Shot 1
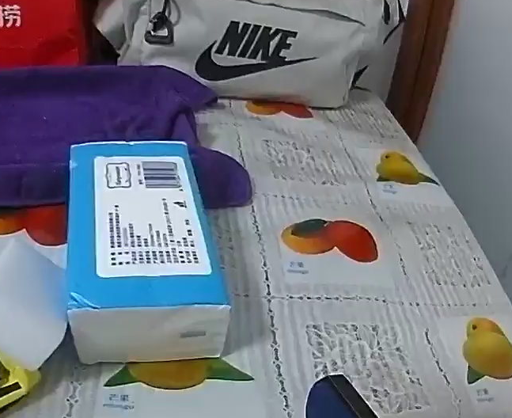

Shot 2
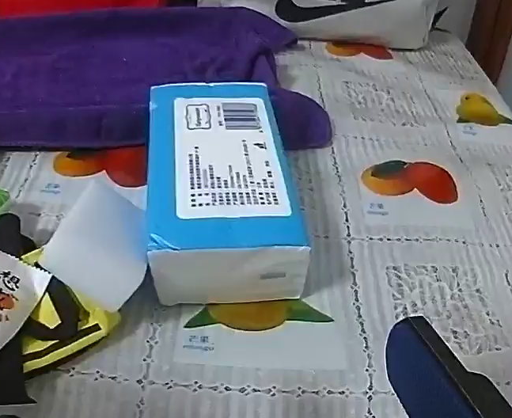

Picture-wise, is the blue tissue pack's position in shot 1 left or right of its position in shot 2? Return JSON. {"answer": "left"}
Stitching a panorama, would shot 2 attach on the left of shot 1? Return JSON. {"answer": "yes"}
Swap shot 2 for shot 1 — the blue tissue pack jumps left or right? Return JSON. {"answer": "left"}
